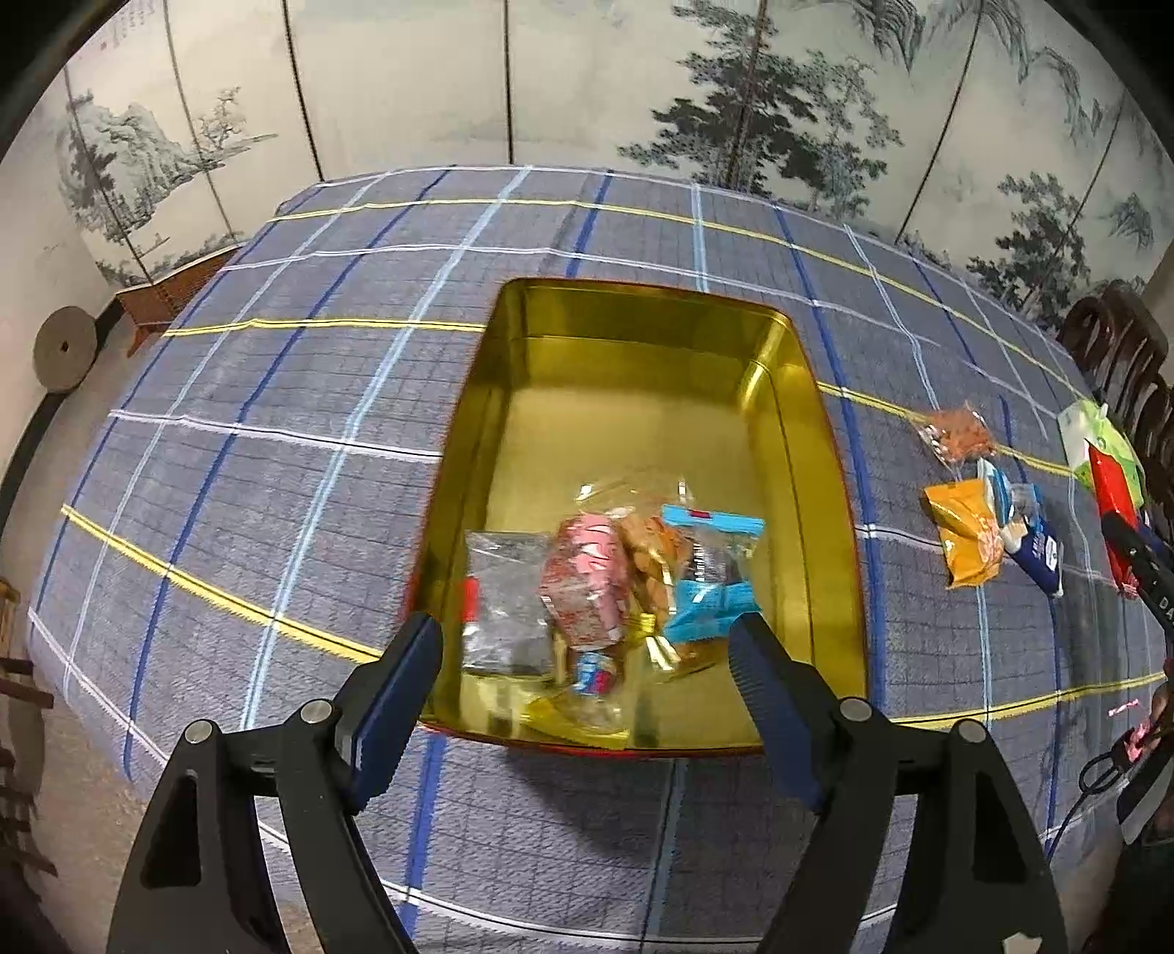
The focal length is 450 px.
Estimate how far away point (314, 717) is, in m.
0.068
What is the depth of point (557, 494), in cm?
22.8
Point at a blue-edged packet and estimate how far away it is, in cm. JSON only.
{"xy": [711, 591], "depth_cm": 16.2}
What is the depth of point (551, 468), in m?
0.235
